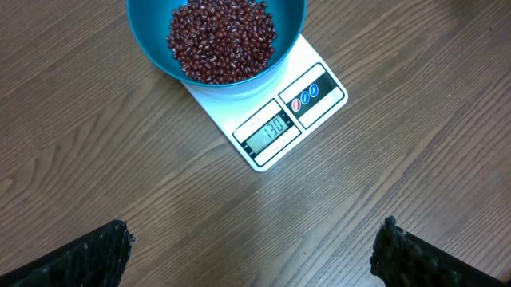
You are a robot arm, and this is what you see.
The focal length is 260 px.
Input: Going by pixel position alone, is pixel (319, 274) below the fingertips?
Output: Yes.
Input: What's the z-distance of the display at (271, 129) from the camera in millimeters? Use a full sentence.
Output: The camera sees the display at (271, 129) at a depth of 317mm.
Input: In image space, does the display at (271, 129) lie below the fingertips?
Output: No.
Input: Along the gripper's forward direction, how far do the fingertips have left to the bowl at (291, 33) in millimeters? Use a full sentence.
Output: The forward distance from the fingertips along the gripper's pointing direction to the bowl at (291, 33) is 215mm.
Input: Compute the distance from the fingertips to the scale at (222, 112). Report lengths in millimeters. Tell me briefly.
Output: The scale at (222, 112) sits 229mm from the gripper's fingertips.
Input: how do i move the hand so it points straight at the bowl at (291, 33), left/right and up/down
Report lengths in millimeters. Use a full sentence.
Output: Pointing the fingers straight at the bowl at (291, 33) calls for a shift of 36mm right and 58mm up.
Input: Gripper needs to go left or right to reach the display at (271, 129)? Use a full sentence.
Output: Aligning the TCP with the display at (271, 129) requires a shift to the right.
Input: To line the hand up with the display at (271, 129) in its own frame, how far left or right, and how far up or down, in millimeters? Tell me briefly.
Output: Move 19mm right and 51mm down.
